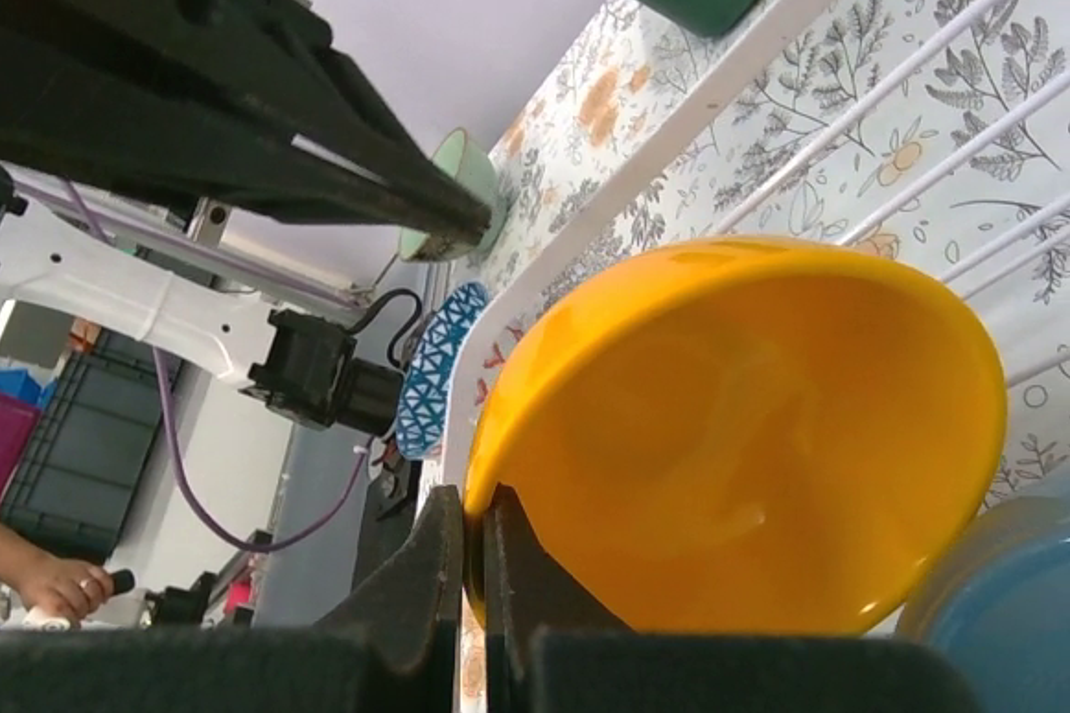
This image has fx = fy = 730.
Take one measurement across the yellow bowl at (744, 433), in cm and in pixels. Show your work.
True size ≈ 10.2 cm
Opposite edges: (477, 430), (1003, 440)
Size in the image = √((1003 − 477)² + (440 − 430)²) = 526 px
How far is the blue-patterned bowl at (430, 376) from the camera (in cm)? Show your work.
True size ≈ 11.8 cm
Opposite edges: (406, 458), (466, 284)
Size in the image = √((466 − 406)² + (458 − 284)²) = 184 px
Distance = focal length × true size ÷ size in the image = 730 × 11.8 ÷ 184 = 46.8 cm
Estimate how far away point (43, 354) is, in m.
1.083
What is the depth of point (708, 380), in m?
0.175
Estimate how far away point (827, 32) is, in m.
0.325
